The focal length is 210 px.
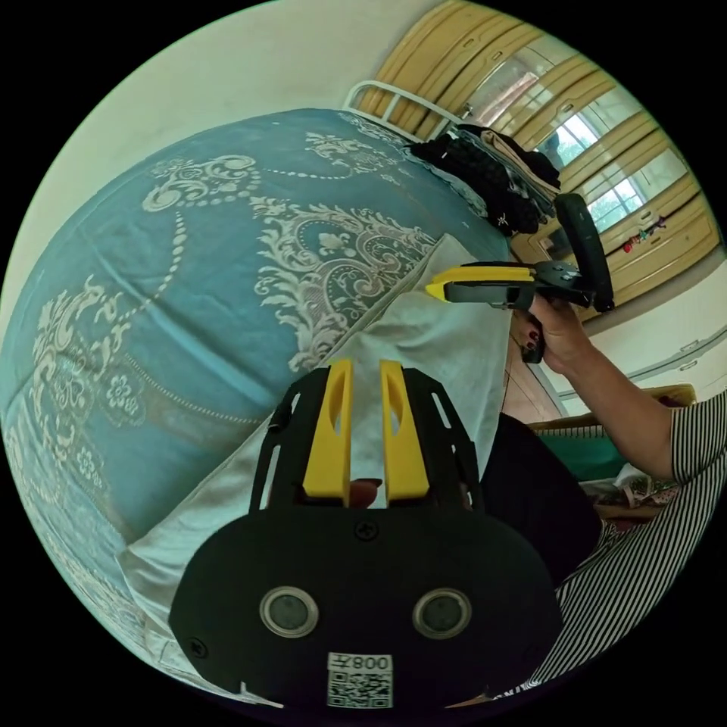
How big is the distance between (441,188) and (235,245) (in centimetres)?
75.3

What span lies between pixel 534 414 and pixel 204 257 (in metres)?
2.36

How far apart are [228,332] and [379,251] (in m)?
0.30

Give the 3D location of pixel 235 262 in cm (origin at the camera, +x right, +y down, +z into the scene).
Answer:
(-19.9, -16.6, 26.3)

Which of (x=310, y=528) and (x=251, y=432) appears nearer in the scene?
(x=310, y=528)

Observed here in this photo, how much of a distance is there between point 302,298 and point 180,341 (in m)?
0.18

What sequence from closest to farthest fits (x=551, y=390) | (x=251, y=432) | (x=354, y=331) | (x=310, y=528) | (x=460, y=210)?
(x=310, y=528) → (x=251, y=432) → (x=354, y=331) → (x=460, y=210) → (x=551, y=390)

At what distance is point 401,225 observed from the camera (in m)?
0.42

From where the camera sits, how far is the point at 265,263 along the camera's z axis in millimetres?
280

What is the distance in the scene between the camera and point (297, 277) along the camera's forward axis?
0.965 feet

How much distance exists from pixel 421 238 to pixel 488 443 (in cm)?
45.6

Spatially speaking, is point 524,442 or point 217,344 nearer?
point 217,344

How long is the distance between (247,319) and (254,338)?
30 millimetres

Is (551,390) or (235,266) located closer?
(235,266)

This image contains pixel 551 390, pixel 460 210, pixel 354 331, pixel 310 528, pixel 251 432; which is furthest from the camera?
pixel 551 390

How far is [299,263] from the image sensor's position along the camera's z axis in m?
0.30

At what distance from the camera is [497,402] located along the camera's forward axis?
0.35 m

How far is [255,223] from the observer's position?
289mm

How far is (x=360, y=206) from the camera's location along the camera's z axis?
39.1 centimetres

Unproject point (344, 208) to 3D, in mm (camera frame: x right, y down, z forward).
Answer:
(-47, -344, 371)

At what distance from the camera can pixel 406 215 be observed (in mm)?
440

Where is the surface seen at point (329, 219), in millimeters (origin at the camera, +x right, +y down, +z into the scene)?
(-73, -295, 347)

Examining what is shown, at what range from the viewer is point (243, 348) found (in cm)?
24.4
